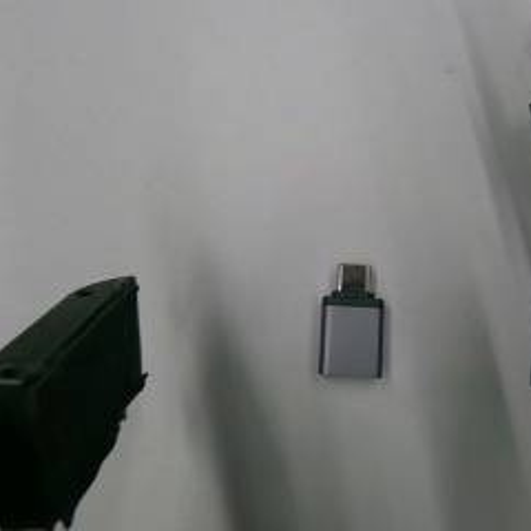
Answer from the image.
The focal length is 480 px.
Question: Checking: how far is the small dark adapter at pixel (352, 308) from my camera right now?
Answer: 11.3 cm

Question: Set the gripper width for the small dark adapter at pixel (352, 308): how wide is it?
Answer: 1.4 cm

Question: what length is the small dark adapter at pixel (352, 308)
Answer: 2.6 cm

